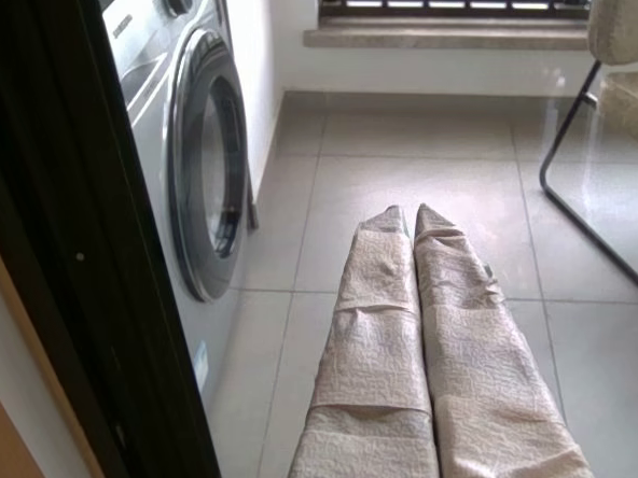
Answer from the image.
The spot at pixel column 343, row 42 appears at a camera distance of 206 centimetres.
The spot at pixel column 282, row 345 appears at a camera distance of 150 centimetres.
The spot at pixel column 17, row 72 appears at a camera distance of 59 centimetres.
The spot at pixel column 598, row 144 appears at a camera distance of 192 centimetres.
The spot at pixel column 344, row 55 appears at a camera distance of 208 centimetres.
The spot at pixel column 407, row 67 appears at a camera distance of 208 centimetres.
